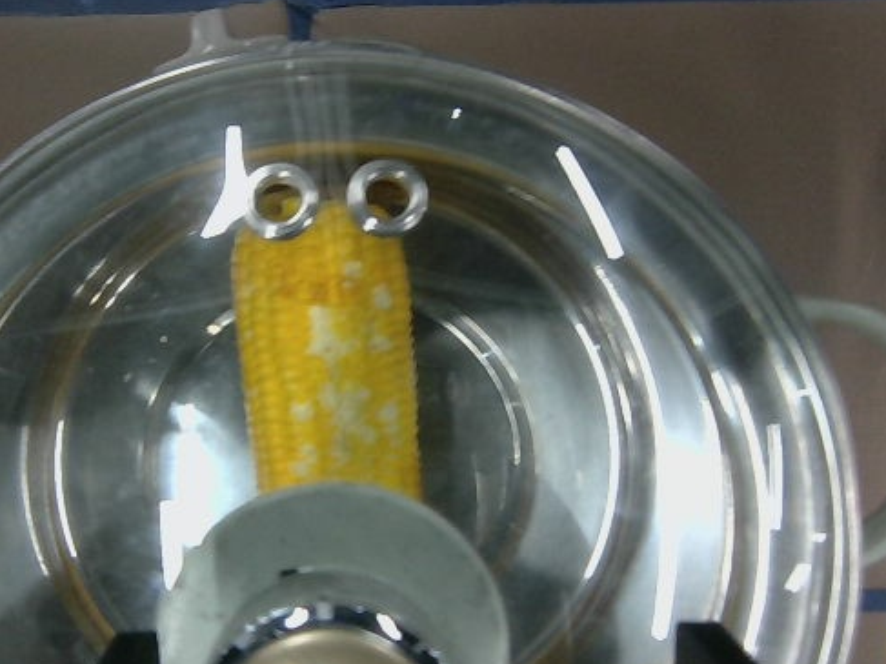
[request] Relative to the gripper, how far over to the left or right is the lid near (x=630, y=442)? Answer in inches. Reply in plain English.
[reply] In the left-right direction, the lid near (x=630, y=442) is displaced from the claw by 3.1 inches right.
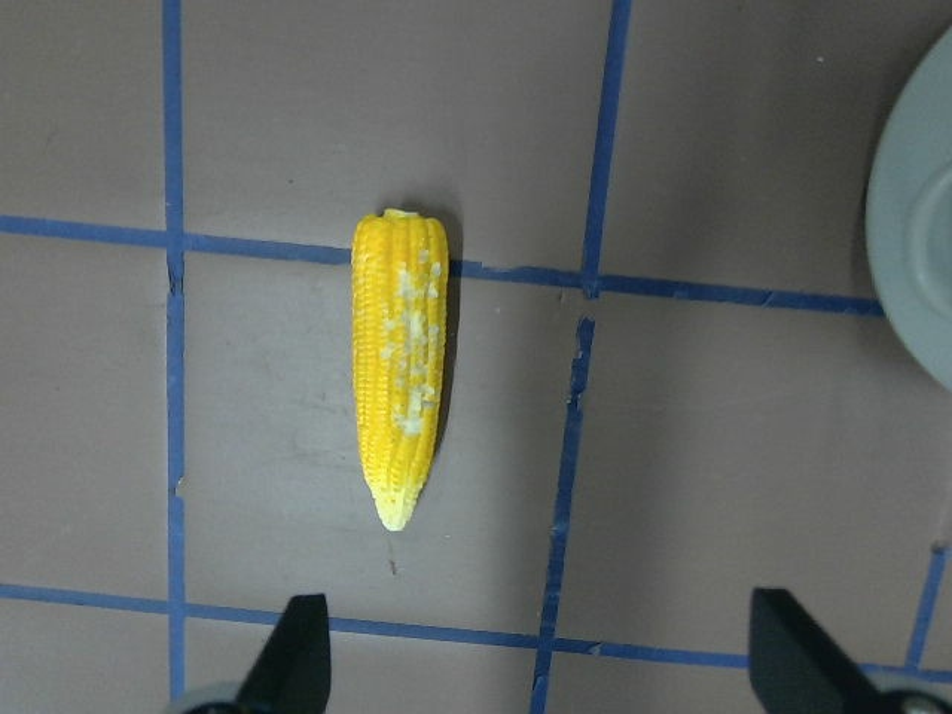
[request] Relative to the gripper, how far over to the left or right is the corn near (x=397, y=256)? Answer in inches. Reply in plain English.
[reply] In the left-right direction, the corn near (x=397, y=256) is displaced from the claw by 2.2 inches left.
